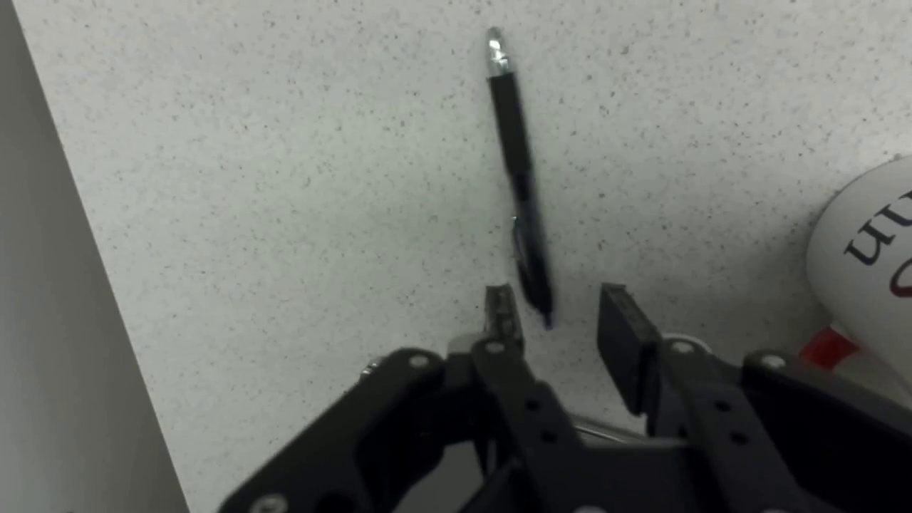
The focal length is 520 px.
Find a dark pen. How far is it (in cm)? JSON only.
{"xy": [530, 255], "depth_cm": 25.5}
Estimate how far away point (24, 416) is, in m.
0.34
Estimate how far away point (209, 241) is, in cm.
29.0
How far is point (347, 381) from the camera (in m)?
0.31
